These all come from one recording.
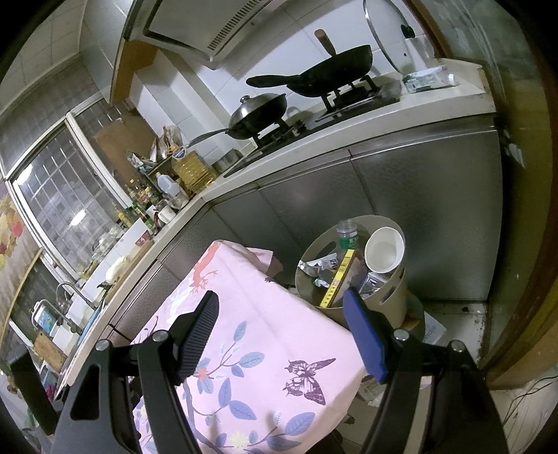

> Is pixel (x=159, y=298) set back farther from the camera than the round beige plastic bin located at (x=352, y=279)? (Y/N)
Y
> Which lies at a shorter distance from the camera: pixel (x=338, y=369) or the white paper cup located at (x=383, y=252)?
Going with pixel (x=338, y=369).
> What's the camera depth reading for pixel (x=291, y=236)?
Maybe 32.6 in.
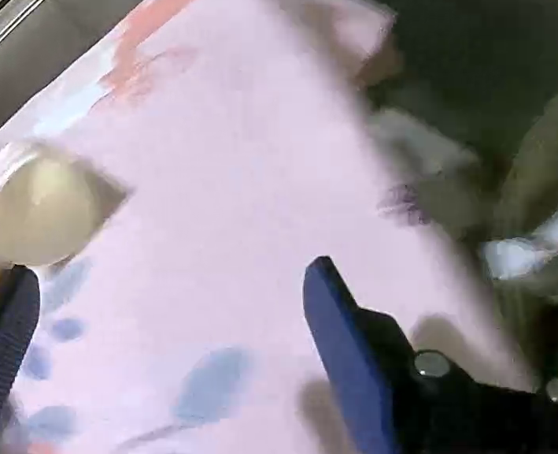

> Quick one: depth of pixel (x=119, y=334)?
9.2 in from the camera.
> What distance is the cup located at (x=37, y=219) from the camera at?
Roughly 10.2 in.
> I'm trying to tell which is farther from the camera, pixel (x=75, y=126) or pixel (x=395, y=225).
Pixel (x=75, y=126), it's more distant.
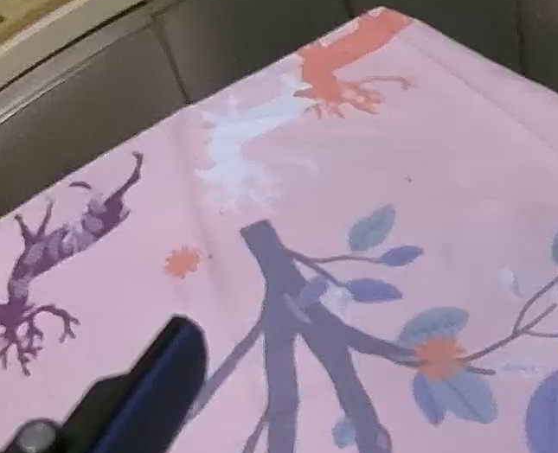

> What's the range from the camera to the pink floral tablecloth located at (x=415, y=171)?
Around 14.7 in.
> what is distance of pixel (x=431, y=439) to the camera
Roughly 9.5 in from the viewpoint.
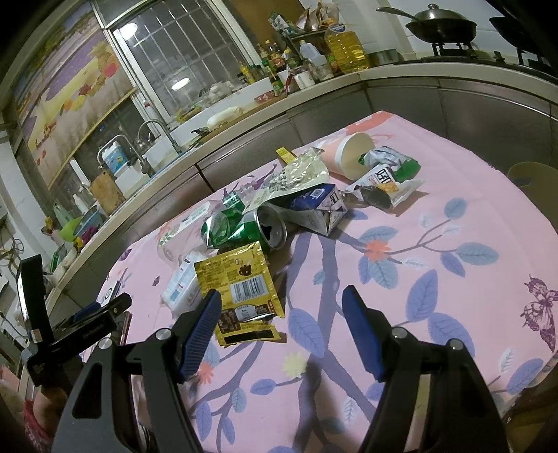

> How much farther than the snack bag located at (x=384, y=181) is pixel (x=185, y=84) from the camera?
Around 29.7 in deeper.
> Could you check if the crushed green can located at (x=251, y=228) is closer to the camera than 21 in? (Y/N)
Y
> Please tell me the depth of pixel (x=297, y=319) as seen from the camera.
About 8.2 in from the camera.
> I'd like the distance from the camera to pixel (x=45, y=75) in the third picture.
Roughly 26.5 in.
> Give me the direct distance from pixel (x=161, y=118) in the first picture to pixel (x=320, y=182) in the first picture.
Straight line: 47.8 in.
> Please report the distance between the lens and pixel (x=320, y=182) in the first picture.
Roughly 22.3 in from the viewpoint.
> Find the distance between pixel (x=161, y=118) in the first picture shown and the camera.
Roughly 42.9 in from the viewpoint.
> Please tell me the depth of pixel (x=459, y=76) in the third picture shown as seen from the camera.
Depth: 17.1 in.
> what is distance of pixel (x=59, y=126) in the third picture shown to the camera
Depth: 28.1 in.
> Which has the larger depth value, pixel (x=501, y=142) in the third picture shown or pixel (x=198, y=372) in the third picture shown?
Pixel (x=501, y=142) in the third picture shown is farther.
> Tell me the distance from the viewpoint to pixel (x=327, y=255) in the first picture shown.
I'd estimate 18.0 in.
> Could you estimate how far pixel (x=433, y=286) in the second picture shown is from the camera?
That's 6.4 in.
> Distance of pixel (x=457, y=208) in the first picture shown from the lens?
Pixel (x=457, y=208) in the first picture shown sits about 14.7 in away.
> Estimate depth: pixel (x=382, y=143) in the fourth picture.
About 14.2 in.
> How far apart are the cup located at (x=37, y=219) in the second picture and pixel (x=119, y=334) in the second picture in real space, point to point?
Straight line: 3.5 in.
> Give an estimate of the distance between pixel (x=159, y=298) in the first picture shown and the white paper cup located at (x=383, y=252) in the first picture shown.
Straight line: 34.6 in.
